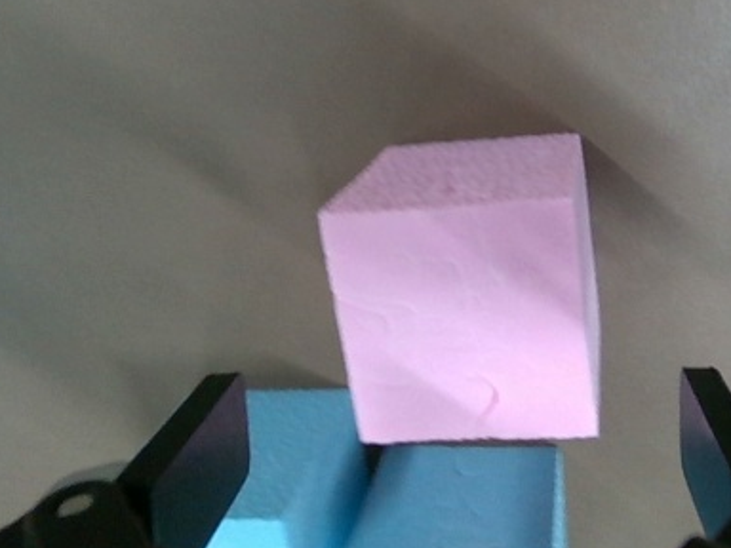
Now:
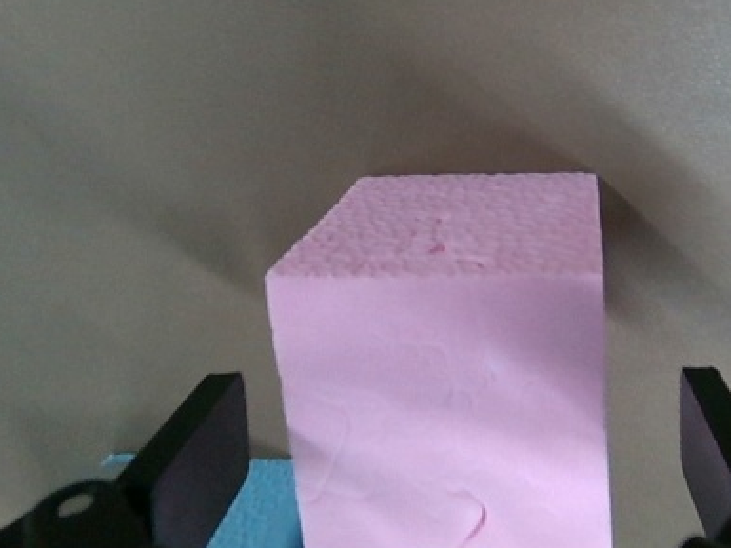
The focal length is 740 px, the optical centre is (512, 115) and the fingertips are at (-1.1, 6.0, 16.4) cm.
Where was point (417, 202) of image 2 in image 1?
[434, 161]
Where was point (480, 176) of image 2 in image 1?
[485, 140]
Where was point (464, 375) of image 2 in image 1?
[473, 283]
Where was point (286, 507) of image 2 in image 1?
[341, 419]
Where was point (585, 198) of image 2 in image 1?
[568, 151]
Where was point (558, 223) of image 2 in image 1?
[543, 168]
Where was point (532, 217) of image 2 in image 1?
[523, 165]
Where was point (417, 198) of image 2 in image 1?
[434, 158]
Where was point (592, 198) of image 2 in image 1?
[575, 151]
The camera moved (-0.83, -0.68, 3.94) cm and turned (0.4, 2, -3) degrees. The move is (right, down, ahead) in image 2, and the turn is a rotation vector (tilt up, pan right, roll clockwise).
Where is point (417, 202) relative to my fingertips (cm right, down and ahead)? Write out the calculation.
Match in image 1: (434, 161)
Lens distortion: small
Corrected for the turn = (434, 161) rotated by (-0.4, -2, 3) degrees = (405, 162)
Parallax in y = 162 - 202 = -40 px
Pixels from centre = 162 - 115 = 47 px
Depth = (focal length · move down - pixels from centre · move ahead) / parallax = (740 · (-0.68) - 47 · 3.94) / (-40) = (-503.2 - 185.18) / (-40) = -688.38 / (-40) = 17.2 cm
Right of the camera = (x - centre x) · depth / focal length = (417 - 512) · 17.2 / 740 = -2.2 cm
Down from the camera = (y - centre y) · depth / focal length = (202 - 115) · 17.2 / 740 = 2.0 cm
Offset = (right, down, depth) - fingertips = (-2.2, 2.0, 17.2) - (-1.1, 6.0, 16.4) = (-1.1, -4.0, 0.8) cm
If I closed now, would that point be between the fingertips? no
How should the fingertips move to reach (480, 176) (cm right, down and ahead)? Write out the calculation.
Match in image 1: (485, 140)
Lens distortion: small
Corrected for the turn = (485, 140) rotated by (-0.4, -2, 3) degrees = (458, 143)
Parallax in y = 143 - 176 = -33 px
Pixels from centre = 143 - 115 = 28 px
Depth = (focal length · move down - pixels from centre · move ahead) / parallax = (740 · (-0.68) - 28 · 3.94) / (-33) = (-503.2 - 110.32) / (-33) = -613.52 / (-33) = 18.6 cm
Right of the camera = (x - centre x) · depth / focal length = (480 - 512) · 18.6 / 740 = -0.8 cm
Down from the camera = (y - centre y) · depth / focal length = (176 - 115) · 18.6 / 740 = 1.5 cm
Offset = (right, down, depth) - fingertips = (-0.8, 1.5, 18.6) - (-1.1, 6.0, 16.4) = (0.3, -4.5, 2.2) cm
If I closed now, would that point be between the fingertips? no
